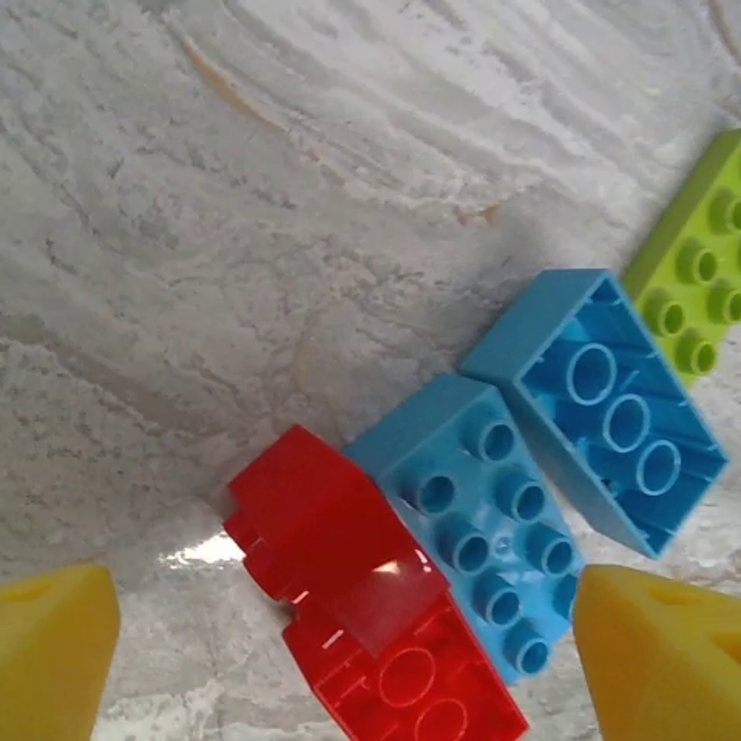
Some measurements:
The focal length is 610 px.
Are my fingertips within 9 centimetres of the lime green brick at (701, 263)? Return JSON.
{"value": false}
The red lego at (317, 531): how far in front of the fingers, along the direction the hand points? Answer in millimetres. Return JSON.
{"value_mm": 7}
